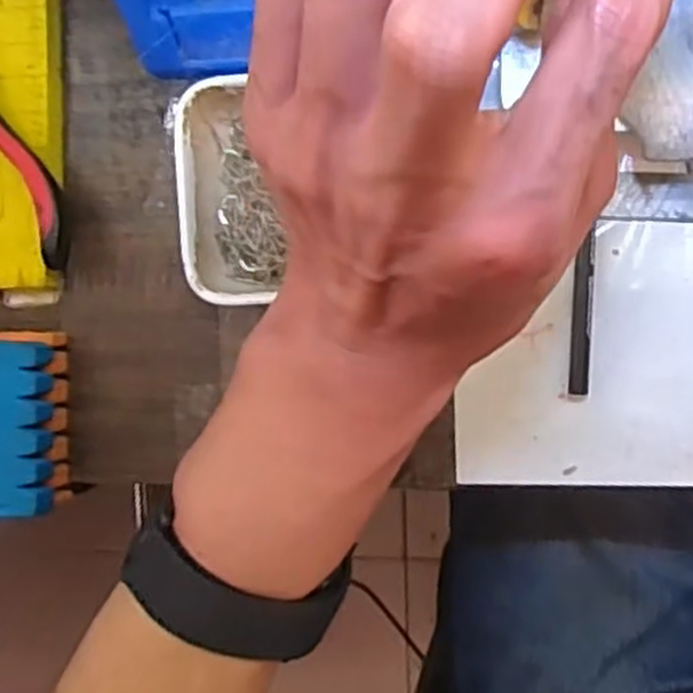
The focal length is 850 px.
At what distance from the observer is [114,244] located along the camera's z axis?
35.3cm

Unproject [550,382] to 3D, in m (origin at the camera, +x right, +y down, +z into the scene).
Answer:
(0.076, 0.013, 0.314)

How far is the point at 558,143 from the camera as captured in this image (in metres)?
0.155

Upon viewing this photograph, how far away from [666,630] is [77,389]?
0.982ft

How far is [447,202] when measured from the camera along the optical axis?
6.21 inches

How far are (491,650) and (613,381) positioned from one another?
0.655 ft

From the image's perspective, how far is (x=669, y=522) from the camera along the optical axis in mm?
411

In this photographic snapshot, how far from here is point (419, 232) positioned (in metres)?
0.165

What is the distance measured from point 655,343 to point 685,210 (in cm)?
5.0

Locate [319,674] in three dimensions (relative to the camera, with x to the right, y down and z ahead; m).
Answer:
(-0.034, 0.451, 1.227)

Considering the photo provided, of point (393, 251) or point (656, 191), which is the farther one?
point (656, 191)

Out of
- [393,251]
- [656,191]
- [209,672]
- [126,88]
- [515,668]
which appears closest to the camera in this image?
[393,251]

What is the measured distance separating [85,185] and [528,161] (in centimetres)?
24.5

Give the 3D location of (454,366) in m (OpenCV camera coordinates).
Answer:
(0.029, 0.005, 0.225)

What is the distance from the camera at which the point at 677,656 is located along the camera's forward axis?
417mm

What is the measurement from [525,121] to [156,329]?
0.747ft

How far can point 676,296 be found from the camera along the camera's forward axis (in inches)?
11.94

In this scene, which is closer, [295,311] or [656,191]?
[295,311]

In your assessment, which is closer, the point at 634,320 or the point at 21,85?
the point at 634,320

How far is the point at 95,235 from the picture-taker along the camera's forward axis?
0.355 metres

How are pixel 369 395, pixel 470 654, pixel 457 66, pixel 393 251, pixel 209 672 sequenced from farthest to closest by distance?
1. pixel 470 654
2. pixel 209 672
3. pixel 369 395
4. pixel 393 251
5. pixel 457 66

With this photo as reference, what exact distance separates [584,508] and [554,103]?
284mm

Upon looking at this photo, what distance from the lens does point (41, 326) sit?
36.9 cm
